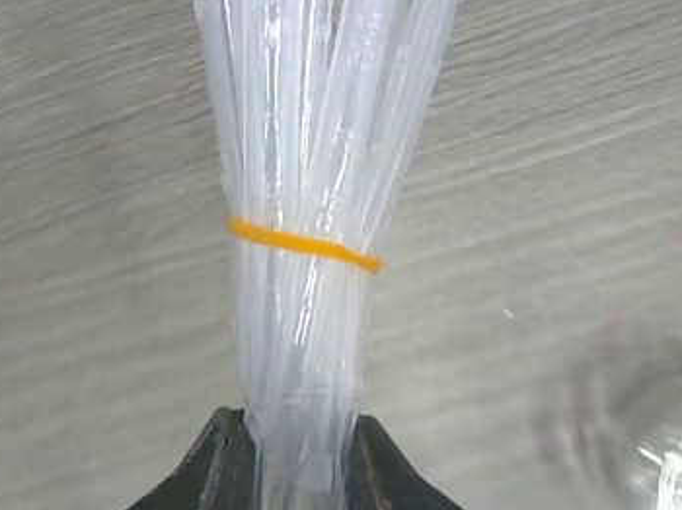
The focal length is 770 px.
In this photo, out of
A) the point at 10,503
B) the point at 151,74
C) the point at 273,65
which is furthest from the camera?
the point at 10,503

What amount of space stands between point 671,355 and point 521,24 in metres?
0.137

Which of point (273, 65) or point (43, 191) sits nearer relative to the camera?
point (273, 65)

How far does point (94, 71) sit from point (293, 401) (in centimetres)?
19.5

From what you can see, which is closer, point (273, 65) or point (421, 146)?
point (273, 65)

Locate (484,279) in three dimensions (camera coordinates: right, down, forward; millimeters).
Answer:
(54, 10, 291)

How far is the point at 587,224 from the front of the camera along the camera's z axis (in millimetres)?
289

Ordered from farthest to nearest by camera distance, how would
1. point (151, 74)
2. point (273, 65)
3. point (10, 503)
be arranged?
point (10, 503), point (151, 74), point (273, 65)

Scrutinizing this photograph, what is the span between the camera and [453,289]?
0.955ft

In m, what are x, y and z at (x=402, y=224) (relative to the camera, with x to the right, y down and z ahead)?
(0.022, -0.011, 0.287)

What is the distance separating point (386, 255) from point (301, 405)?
0.558 feet

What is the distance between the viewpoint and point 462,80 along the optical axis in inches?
11.04

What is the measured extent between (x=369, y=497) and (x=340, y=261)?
0.037m

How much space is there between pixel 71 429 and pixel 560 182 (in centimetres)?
21.0

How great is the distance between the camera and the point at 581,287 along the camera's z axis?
11.52 inches

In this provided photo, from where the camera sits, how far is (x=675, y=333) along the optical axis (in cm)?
29.6

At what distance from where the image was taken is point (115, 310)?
0.287m

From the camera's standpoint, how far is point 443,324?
0.293 m

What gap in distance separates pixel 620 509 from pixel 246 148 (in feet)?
0.849

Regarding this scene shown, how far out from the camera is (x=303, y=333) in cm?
11.8

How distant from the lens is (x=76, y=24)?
0.273m

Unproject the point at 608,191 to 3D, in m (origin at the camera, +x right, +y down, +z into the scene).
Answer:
(0.098, -0.023, 0.288)

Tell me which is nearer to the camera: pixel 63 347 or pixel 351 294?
pixel 351 294
